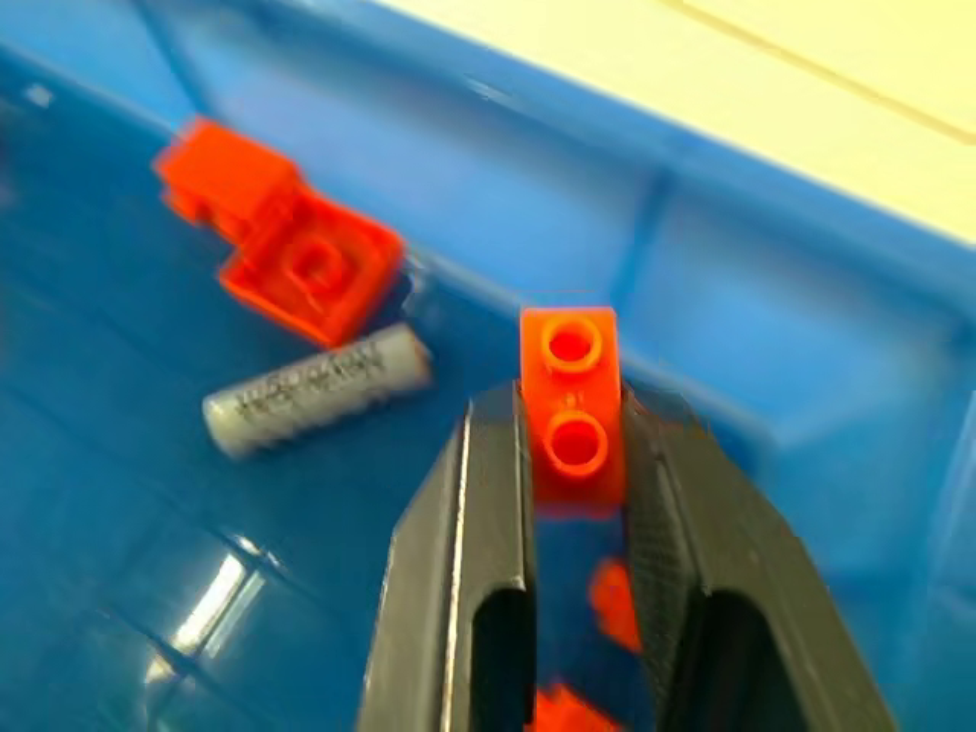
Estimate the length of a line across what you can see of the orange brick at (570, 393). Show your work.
True span ~ 3.0 cm
Edge pixels: (568, 309), (574, 507)
Span in the image = sqrt((574 - 568)**2 + (507 - 309)**2) = 198 px
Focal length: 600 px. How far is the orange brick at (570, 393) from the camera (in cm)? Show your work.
Distance = focal length * true span / span in the image = 600 * 3.0 / 198 = 9.1 cm
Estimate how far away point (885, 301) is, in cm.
11.4
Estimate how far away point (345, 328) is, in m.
0.14
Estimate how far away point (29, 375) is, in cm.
15.0
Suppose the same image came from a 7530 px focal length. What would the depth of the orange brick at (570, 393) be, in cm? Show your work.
Distance = focal length * true span / span in the image = 7530 * 3.0 / 198 = 114.1 cm
